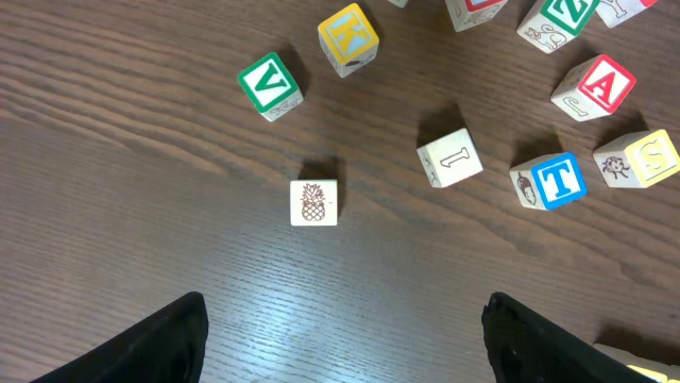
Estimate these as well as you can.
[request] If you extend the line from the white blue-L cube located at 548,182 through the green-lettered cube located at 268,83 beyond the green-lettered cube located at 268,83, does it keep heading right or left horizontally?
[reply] Left.
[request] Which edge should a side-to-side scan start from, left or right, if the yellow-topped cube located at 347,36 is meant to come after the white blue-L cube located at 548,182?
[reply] Right.
